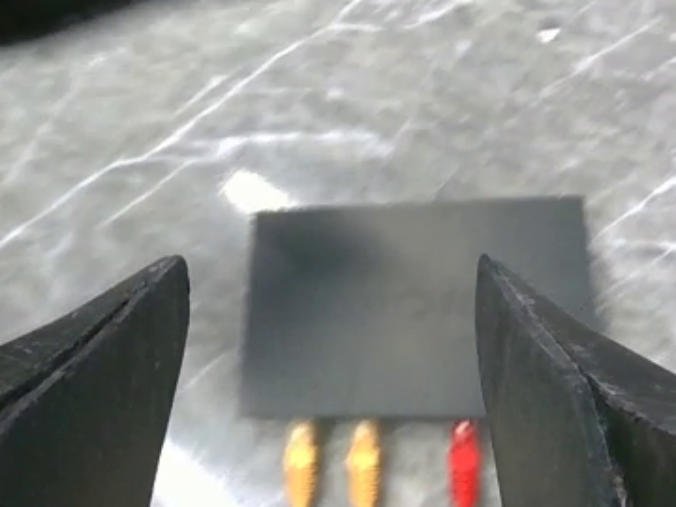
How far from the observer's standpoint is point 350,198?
15.21 inches

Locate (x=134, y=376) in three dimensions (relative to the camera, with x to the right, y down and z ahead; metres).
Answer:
(-0.031, 0.019, 0.116)

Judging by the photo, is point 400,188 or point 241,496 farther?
point 400,188

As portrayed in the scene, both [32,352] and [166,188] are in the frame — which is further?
[166,188]

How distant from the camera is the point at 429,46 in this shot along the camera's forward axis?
404mm

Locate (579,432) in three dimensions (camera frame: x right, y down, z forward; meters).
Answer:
(0.025, 0.018, 0.077)

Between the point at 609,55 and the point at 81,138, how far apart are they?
30.1 cm

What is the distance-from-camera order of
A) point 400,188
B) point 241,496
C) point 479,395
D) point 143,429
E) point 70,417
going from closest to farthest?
point 70,417, point 143,429, point 479,395, point 241,496, point 400,188

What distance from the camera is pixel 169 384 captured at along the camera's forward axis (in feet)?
0.448

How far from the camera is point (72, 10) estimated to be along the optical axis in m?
0.196

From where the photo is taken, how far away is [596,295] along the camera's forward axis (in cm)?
34.7

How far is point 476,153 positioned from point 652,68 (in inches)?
4.04

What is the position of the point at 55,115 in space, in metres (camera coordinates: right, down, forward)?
(-0.170, -0.083, 0.441)

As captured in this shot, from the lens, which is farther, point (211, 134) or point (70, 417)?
point (211, 134)

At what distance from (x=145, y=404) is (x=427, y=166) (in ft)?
0.921

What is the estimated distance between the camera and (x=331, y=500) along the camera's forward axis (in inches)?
13.58

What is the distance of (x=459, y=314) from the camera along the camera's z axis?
33.5 cm

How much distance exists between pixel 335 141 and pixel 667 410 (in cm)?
33.3

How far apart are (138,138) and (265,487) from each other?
0.674 feet

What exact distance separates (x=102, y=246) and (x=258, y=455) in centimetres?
14.3

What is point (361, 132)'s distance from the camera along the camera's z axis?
396mm

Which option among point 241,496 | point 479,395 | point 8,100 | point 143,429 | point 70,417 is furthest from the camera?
point 8,100

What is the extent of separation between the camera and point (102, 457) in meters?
0.103
